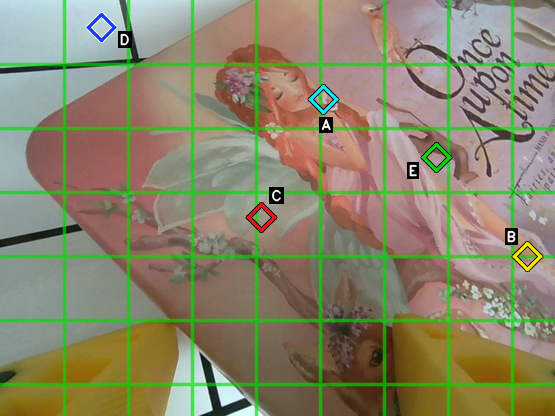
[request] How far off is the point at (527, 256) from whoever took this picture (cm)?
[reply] Roughly 10.9 cm
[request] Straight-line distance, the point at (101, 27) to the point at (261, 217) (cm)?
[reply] Roughly 18.7 cm
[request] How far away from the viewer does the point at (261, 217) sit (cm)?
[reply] Roughly 9.6 cm
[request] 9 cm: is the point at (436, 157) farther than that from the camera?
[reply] Yes
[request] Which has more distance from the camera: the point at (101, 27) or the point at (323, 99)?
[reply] The point at (101, 27)
